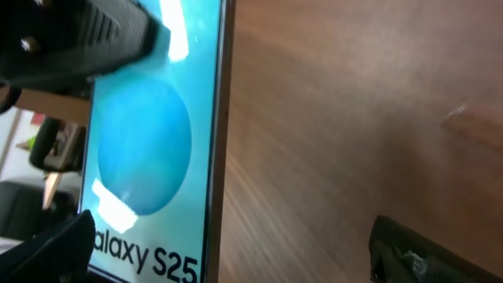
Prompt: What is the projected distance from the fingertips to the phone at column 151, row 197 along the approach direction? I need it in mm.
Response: 6 millimetres.

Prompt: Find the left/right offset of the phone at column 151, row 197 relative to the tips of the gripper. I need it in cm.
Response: Left by 2.7 centimetres.

